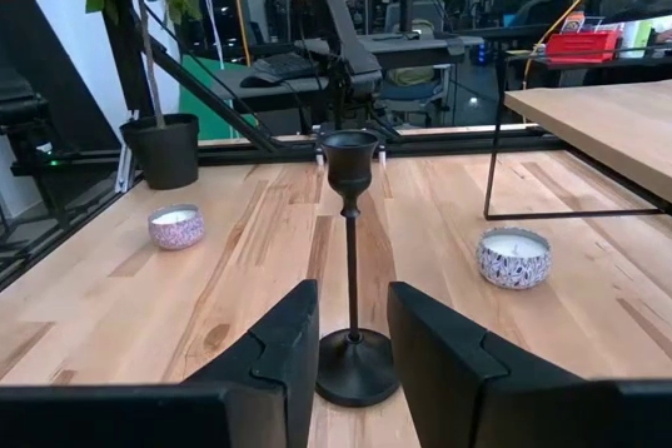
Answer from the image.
which direction does the blue-and-white patterned bowl at pixel <516, 273> need to go to line up with the gripper, right or left as seen in the picture? Return JSON. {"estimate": "left"}
Would a straight-line move of 40 centimetres from the gripper's fingertips be enough to reach the white candle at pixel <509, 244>? Return JSON. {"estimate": true}
moving the gripper 50 centimetres forward: do the fingertips end up short of the blue-and-white patterned bowl at pixel <516, 273>? Return JSON. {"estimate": false}
